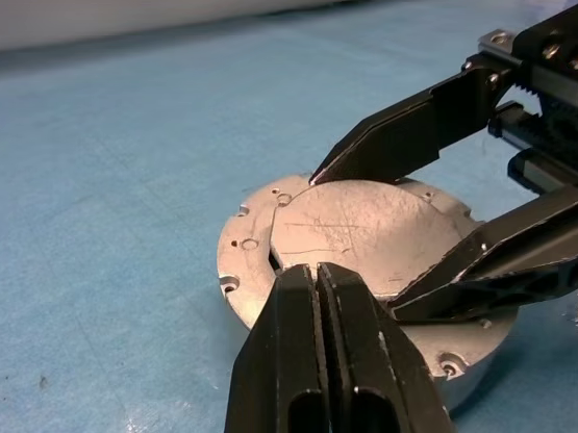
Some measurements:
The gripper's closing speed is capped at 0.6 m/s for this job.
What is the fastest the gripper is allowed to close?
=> The gripper may close at up to 0.6 m/s.
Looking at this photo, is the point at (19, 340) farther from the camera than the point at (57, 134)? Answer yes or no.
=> No.
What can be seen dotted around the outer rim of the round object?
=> Small holes
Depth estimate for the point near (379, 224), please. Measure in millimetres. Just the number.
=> 129
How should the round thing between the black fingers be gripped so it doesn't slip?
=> Firmly and evenly, by its edges
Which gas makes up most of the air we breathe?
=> Nitrogen
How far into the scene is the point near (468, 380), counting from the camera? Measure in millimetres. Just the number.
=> 104
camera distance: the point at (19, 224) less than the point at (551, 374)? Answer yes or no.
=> No.
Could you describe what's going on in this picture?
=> Black mechanical fingers are positioned around a round, pale metallic object with a raised disc on top. It rests on a blue surface with a few specks and scuffs, and a pale strip runs along the top of the view.
